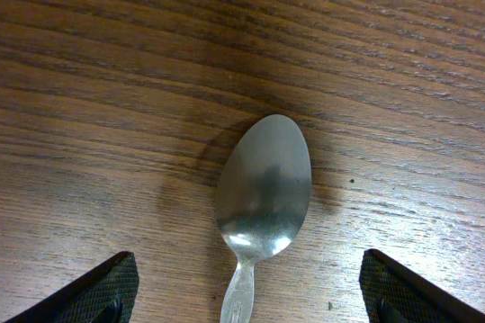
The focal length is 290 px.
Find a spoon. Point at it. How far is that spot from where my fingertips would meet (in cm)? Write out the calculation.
Where the fingertips would meet: at (248, 266), depth ≈ 9.5 cm
Spoon: at (263, 192), depth ≈ 8.6 cm
Ahead = object depth - fingertip depth = 8.6 - 9.5 = -0.9 cm
Right of the fingertips ≈ 0.5 cm
Down from the fingertips ≈ -2.5 cm
Straight-line distance = √(ahead² + right² + down²) = √((-0.9)² + 0.5² + (-2.5)²) = 2.7 cm
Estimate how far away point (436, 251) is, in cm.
11.4
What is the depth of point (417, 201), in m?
0.104
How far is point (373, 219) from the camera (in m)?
0.107
